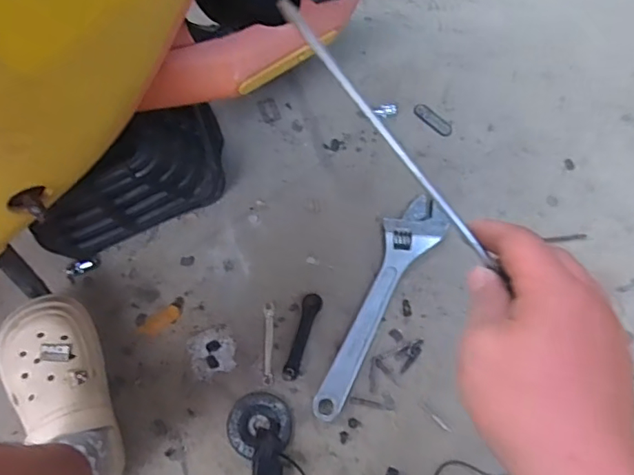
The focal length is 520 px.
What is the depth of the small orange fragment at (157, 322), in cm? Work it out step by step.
Edge pixels: (140, 333), (178, 308)
Actual size across the view ≈ 6.6 cm
Size in the image = √((178 - 140)² + (333 - 308)²) = 45 px
Distance = focal length · actual size / size in the image = 520 · 6.6 / 45 = 76.3 cm
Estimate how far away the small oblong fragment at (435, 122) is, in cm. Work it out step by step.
Edge pixels: (414, 106), (451, 133)
Actual size across the view ≈ 7.4 cm
Size in the image = √((451 - 414)² + (133 - 106)²) = 46 px
Distance = focal length · actual size / size in the image = 520 · 7.4 / 46 = 83.7 cm
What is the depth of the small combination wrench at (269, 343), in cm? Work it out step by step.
Edge pixels: (269, 302), (268, 385)
Actual size across the view ≈ 11.8 cm
Size in the image = √((269 - 268)² + (385 - 302)²) = 83 px
Distance = focal length · actual size / size in the image = 520 · 11.8 / 83 = 73.9 cm
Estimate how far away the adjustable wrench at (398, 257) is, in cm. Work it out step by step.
Edge pixels: (435, 203), (312, 410)
Actual size across the view ≈ 34.9 cm
Size in the image = √((435 - 312)² + (410 - 203)²) = 241 px
Distance = focal length · actual size / size in the image = 520 · 34.9 / 241 = 75.3 cm
